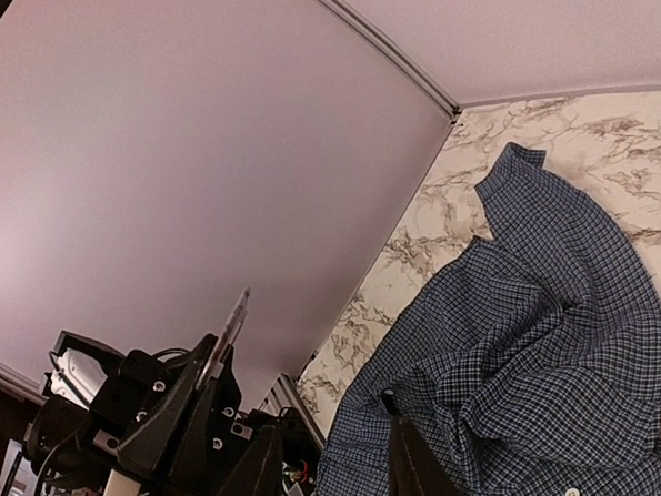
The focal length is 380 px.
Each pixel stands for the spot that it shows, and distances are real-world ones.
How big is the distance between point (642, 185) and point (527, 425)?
32.7 cm

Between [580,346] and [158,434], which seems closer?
[158,434]

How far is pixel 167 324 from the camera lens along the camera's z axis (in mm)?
707

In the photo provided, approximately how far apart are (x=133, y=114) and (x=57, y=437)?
58.9cm

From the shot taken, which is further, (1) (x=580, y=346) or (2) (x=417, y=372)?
(2) (x=417, y=372)

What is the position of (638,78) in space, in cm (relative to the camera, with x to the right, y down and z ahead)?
(46.1, -25.3, 40.4)

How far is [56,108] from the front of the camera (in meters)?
0.548

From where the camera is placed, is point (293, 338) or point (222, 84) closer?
point (222, 84)

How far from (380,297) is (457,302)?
0.673 feet

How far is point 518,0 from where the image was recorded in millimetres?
441

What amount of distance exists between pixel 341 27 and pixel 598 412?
801mm

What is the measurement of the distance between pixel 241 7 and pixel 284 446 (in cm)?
82.0

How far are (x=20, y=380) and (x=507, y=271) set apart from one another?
0.931 metres

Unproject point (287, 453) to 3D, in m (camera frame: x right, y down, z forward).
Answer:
(-0.072, 0.344, 0.577)

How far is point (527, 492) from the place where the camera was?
252 mm

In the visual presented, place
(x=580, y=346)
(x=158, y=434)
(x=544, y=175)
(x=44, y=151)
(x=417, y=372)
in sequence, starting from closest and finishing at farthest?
1. (x=158, y=434)
2. (x=580, y=346)
3. (x=417, y=372)
4. (x=544, y=175)
5. (x=44, y=151)

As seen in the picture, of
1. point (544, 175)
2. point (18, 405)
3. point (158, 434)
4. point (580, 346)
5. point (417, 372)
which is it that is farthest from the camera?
point (18, 405)

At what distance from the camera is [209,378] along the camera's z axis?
142 mm

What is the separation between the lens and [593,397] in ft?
0.785

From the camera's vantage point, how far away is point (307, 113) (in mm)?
737

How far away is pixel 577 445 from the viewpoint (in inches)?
8.78

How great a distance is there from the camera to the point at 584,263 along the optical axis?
14.57 inches

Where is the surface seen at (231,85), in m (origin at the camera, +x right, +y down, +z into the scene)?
(-0.188, -0.310, 0.671)
